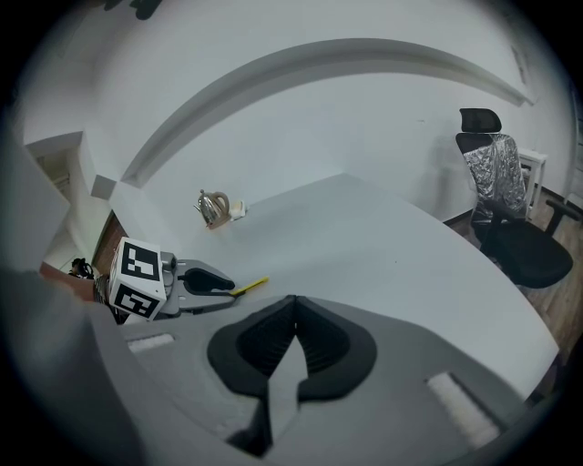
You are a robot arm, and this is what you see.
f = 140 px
1. Depth-wise, which is further back, the knife at (248, 287) or pixel (322, 291)? Answer in a sentence.
Comparing pixel (322, 291) and the knife at (248, 287), the more distant object is the knife at (248, 287).
2. Am I right that pixel (230, 281) is closer to the camera than pixel (301, 355), or not? Answer yes or no.
No.
3. Quick one: depth of pixel (227, 187)? [millimeters] Answer in a sentence.
The camera sees pixel (227, 187) at a depth of 804 millimetres.
4. What distance separates pixel (313, 272) from the camera? [millimeters] Answer in a sentence.
The camera sees pixel (313, 272) at a depth of 228 millimetres.
5. dist pixel (301, 355) to the knife at (248, 287)? [millimeters] Answer in a sentence.
A straight line from pixel (301, 355) to the knife at (248, 287) would be 157 millimetres long.
